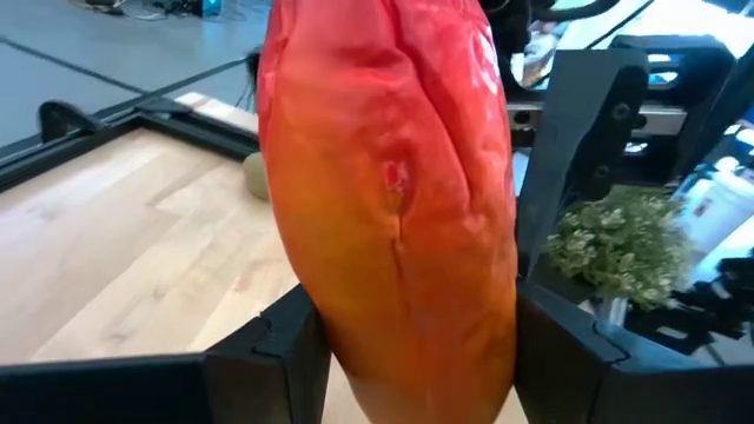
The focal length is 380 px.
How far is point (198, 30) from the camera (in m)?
3.87
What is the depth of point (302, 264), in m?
0.08
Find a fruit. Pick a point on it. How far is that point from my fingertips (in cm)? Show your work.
Where the fingertips would meet: at (415, 282), depth ~ 11.0 cm
Fruit: at (389, 200), depth ~ 6.8 cm
Ahead = object depth - fingertip depth = 6.8 - 11.0 = -4.2 cm
Right of the fingertips ~ -0.8 cm
Down from the fingertips ~ -2.2 cm
Straight-line distance = sqrt(ahead**2 + right**2 + down**2) = sqrt((-4.2)**2 + (-0.8)**2 + (-2.2)**2) = 4.8 cm
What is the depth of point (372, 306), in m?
0.07
